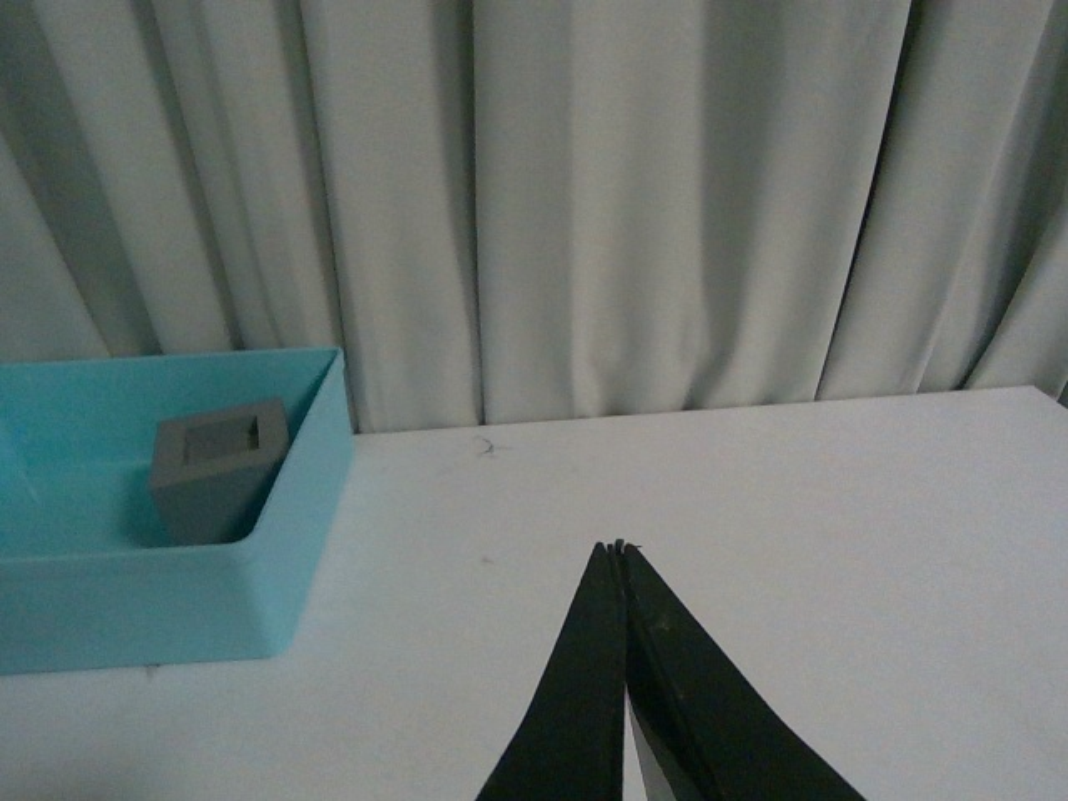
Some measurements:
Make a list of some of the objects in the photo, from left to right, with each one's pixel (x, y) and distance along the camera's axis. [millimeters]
1. gray block: [212, 474]; 449 mm
2. gray curtain: [498, 211]; 514 mm

